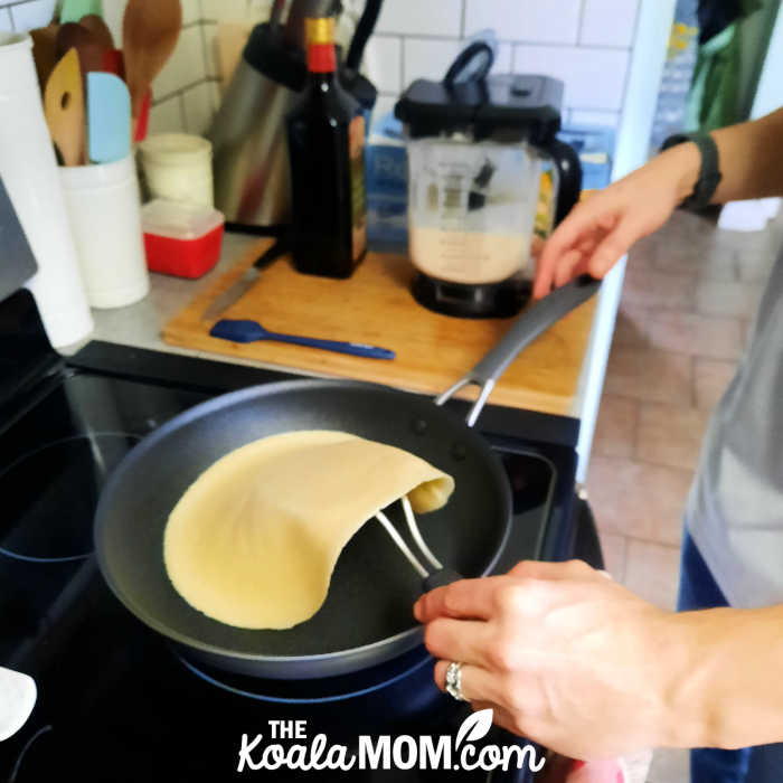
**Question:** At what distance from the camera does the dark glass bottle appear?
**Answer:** About 1175 millimeters from the camera.

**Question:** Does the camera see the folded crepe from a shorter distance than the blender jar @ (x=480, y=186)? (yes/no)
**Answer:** yes

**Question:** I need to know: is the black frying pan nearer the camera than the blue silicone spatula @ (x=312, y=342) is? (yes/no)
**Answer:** yes

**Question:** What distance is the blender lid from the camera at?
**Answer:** Looks like 1098 millimeters.

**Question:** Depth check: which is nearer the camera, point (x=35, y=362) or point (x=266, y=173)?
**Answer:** Point (x=35, y=362), by the look of it.

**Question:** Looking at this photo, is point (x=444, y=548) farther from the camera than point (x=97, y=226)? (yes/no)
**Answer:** no

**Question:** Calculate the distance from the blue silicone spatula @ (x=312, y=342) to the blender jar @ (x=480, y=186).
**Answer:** Best guess: 228 millimeters.

